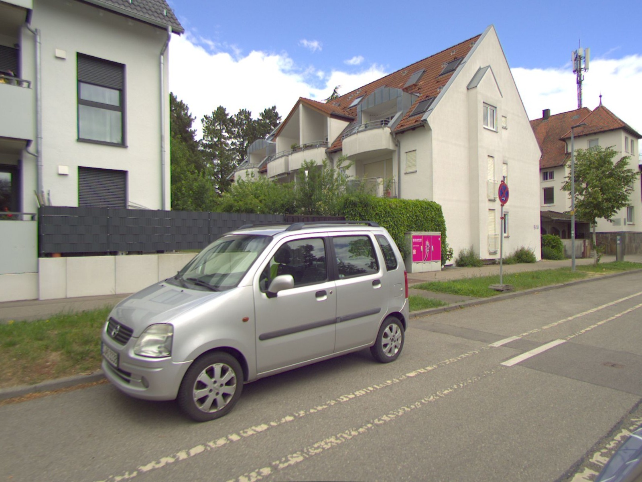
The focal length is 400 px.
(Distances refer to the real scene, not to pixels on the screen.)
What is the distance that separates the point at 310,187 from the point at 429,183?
19.6 ft

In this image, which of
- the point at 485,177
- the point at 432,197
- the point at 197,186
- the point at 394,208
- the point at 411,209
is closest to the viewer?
the point at 394,208

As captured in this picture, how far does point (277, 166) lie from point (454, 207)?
1228cm

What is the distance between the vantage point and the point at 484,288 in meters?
10.3

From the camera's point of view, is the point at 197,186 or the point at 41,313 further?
the point at 197,186

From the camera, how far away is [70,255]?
362 inches

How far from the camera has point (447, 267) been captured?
58.1ft

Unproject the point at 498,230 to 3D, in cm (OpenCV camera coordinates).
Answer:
(930, -51, 2072)

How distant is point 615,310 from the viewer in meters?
8.20

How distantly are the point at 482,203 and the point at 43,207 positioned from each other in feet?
59.2

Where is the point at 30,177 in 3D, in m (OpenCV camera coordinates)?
(-6.91, -1.45, 9.50)

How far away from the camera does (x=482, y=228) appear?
19860mm

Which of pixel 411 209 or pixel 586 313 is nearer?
pixel 586 313

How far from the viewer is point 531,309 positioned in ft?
27.6

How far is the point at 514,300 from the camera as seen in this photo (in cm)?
967

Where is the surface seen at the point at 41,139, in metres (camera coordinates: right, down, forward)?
(-6.69, -2.35, 9.57)

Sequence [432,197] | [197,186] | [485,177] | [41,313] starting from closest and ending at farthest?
[41,313] < [432,197] < [485,177] < [197,186]

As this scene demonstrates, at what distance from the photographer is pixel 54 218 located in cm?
886

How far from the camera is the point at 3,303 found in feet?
26.3

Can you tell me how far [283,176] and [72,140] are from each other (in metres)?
18.7

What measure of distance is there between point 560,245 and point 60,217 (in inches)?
1117

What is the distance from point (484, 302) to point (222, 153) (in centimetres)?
4650

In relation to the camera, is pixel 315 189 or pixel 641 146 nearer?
pixel 315 189
